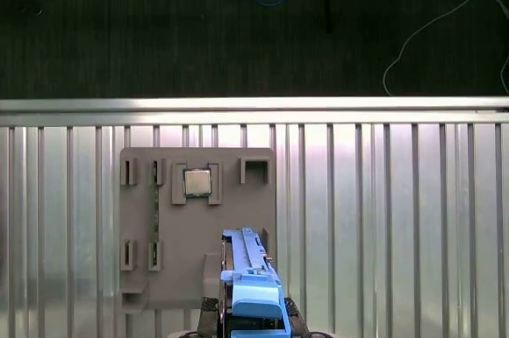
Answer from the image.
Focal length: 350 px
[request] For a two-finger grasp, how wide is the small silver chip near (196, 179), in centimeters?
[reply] 3.4cm
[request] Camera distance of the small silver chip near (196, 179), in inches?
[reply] 17.9in
